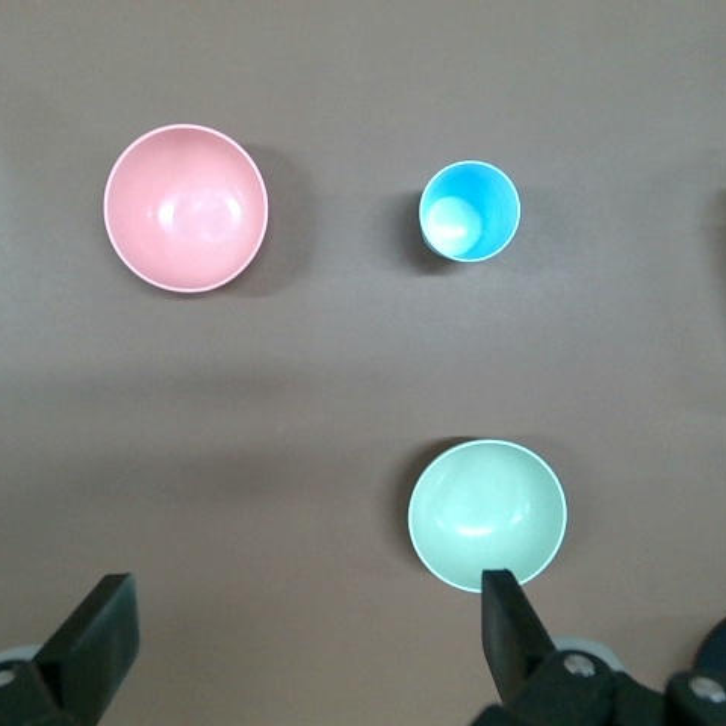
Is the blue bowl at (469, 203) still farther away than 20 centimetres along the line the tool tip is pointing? yes
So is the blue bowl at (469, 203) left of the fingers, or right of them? right
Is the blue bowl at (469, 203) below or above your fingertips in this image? above
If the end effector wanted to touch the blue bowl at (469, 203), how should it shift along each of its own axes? 12.0 centimetres right, 16.1 centimetres up and 37.3 centimetres forward
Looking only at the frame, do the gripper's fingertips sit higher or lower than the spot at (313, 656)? higher
